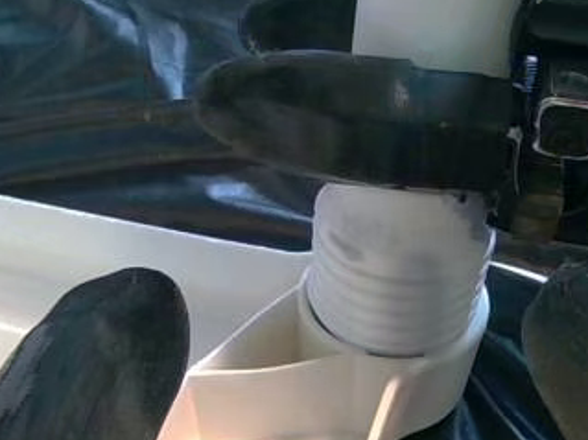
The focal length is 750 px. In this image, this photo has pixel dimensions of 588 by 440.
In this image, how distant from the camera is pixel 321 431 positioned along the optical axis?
19.6cm

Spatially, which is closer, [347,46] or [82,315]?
[82,315]

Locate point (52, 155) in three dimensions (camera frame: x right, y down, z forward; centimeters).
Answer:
(-11.0, -2.9, 34.2)

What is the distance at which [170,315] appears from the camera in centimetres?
9.0

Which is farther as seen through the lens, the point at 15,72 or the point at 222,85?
the point at 15,72

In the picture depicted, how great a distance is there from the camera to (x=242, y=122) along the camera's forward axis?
0.152 meters

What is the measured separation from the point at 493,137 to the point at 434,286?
55 mm

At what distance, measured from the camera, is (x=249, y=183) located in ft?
1.049

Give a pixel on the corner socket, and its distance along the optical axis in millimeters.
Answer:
(393, 367), 193 millimeters

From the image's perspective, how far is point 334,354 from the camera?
19.9 centimetres

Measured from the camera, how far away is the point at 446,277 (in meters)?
0.186

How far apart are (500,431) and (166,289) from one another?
0.497ft

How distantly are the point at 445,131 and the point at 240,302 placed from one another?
102 millimetres

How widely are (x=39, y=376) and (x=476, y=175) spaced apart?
0.101 m

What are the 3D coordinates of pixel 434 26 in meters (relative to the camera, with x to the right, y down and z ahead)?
(0.028, -0.039, 0.150)

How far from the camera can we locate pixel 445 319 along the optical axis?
0.636 ft

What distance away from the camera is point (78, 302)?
0.085 metres

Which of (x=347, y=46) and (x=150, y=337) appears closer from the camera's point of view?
(x=150, y=337)
